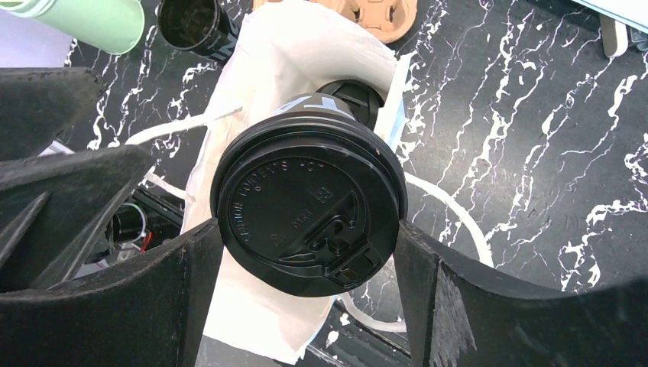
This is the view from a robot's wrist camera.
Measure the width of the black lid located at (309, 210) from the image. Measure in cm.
7.9
